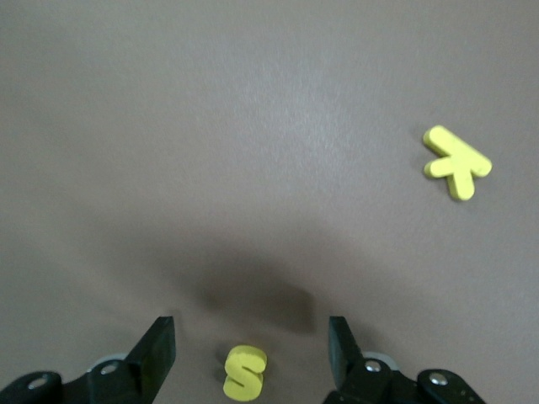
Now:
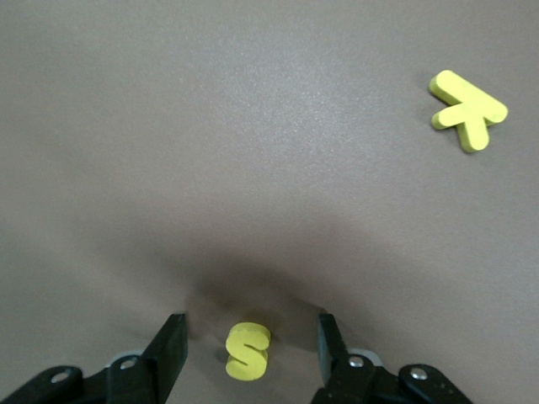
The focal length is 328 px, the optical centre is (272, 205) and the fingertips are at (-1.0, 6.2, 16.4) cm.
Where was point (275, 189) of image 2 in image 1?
[275, 207]
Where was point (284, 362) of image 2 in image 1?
[278, 385]
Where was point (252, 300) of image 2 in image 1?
[251, 321]
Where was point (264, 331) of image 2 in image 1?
[261, 355]
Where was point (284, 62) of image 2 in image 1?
[293, 109]
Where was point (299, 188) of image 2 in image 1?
[299, 211]
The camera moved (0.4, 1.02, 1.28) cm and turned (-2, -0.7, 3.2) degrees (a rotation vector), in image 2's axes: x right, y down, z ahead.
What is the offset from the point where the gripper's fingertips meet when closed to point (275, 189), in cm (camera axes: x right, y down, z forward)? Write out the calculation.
Match in image 1: (275, 207)
Lens distortion: small
With the camera's turn undone = (275, 207) rotated by (2, 0.7, -3.2) degrees = (279, 195)
Shift in y = 195 − 189 = 6 px, too small to triangulate
Depth by eye ≈ 14.8 cm
Right of the camera = (x − centre x) × depth ÷ focal length = (275 − 272) × 14.8 ÷ 328 = 0.1 cm
Down from the camera = (y − centre y) × depth ÷ focal length = (189 − 205) × 14.8 ÷ 328 = -0.7 cm
Offset = (right, down, depth) − fingertips = (0.1, -0.7, 14.8) − (-1.0, 6.2, 16.4) = (1.1, -6.9, -1.6) cm
Would closing now pinch that exact spot? no
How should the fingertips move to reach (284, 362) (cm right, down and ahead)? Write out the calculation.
Match in image 1: (278, 385)
Lens distortion: small
With the camera's turn undone = (278, 385) rotated by (2, 0.7, -3.2) degrees = (291, 370)
Shift in y = 370 − 362 = 8 px, too small to triangulate
Depth by eye ≈ 15.4 cm
Right of the camera = (x − centre x) × depth ÷ focal length = (284 − 272) × 15.4 ÷ 328 = 0.6 cm
Down from the camera = (y − centre y) × depth ÷ focal length = (362 − 205) × 15.4 ÷ 328 = 7.4 cm
Offset = (right, down, depth) − fingertips = (0.6, 7.4, 15.4) − (-1.0, 6.2, 16.4) = (1.6, 1.2, -1.0) cm
Would closing now pinch that exact spot? maybe
